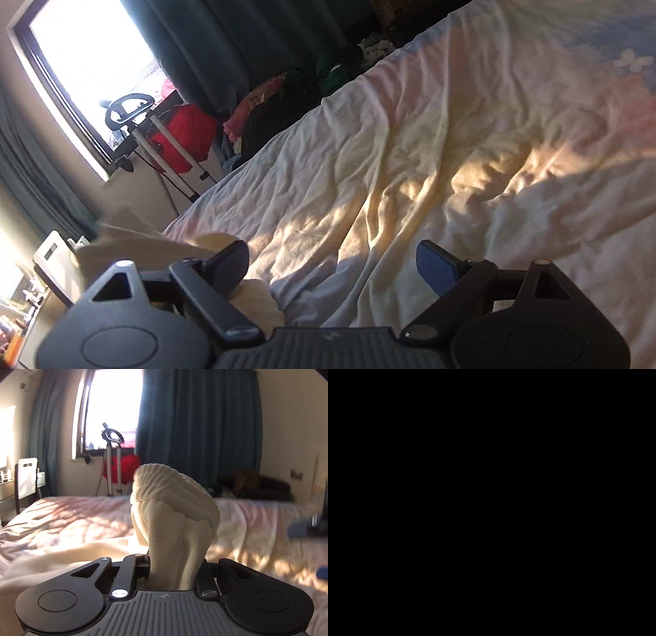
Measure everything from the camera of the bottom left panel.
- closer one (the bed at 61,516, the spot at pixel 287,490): The bed at 61,516.
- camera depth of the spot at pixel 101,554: 0.31 metres.
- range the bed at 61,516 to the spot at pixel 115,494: 0.91 metres.
